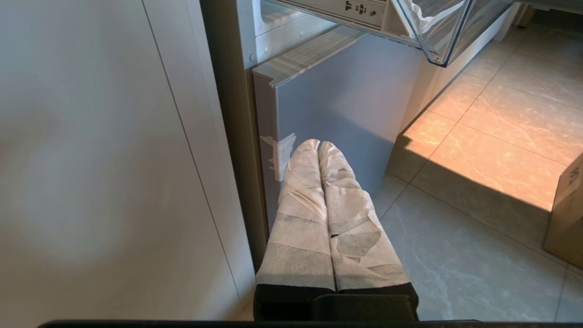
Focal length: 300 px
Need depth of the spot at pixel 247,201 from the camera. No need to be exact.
~63 centimeters.

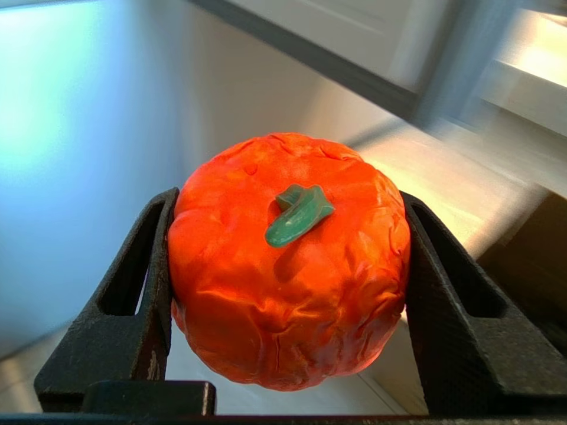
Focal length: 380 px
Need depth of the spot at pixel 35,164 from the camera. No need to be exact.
~67 centimeters.

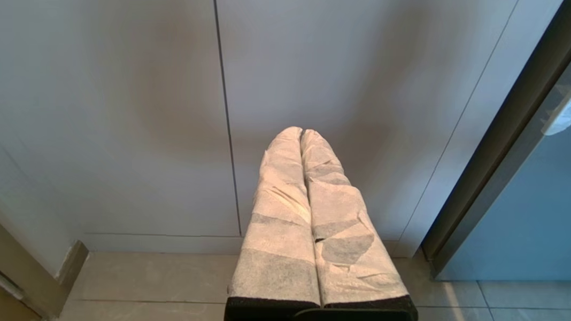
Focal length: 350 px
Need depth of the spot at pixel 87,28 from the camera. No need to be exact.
~54 centimeters.

